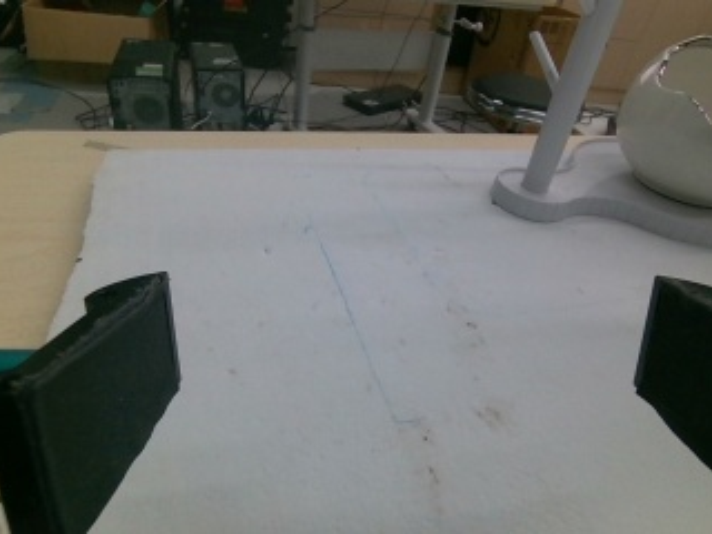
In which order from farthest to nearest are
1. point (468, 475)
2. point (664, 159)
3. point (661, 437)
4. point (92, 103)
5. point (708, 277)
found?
point (92, 103) > point (664, 159) > point (708, 277) > point (661, 437) > point (468, 475)

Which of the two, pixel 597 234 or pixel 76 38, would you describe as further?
pixel 76 38

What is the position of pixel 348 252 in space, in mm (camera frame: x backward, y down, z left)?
(-288, -9, 4)

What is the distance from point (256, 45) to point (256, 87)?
1.289 feet

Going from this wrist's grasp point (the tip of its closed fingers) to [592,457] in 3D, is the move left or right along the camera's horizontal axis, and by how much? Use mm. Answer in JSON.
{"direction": "right", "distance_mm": 87}

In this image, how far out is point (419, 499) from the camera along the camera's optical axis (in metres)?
0.173

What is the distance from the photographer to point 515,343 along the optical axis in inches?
9.60

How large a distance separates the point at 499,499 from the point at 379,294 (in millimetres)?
117

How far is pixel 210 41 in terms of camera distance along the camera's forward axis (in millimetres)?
2483

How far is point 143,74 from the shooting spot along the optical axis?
1.335 meters

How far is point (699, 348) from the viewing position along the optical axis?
77 mm

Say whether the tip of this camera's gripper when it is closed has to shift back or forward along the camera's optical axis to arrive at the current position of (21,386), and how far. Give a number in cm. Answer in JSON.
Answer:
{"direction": "back", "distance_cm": 6.1}

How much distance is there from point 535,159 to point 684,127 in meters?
0.102

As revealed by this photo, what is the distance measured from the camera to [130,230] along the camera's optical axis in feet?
0.916

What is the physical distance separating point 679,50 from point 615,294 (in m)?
0.221

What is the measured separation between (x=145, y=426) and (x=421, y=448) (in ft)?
0.445

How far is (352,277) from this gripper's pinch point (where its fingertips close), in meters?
0.157

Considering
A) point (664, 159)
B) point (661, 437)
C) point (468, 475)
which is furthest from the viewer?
point (664, 159)

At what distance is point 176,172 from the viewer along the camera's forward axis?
1.109 feet

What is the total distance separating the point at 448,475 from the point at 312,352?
79 millimetres

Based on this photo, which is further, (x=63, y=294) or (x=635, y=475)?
(x=63, y=294)

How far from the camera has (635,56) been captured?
109.37 inches

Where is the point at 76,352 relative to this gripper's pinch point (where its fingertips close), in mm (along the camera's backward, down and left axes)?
(53, 3, 45)

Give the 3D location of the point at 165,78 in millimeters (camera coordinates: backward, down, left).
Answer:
(-1330, -519, 525)

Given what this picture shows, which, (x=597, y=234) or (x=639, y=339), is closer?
(x=639, y=339)

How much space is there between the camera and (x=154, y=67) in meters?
1.390

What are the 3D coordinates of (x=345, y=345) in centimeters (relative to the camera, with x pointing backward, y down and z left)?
(-22.9, 3.7, 0.5)
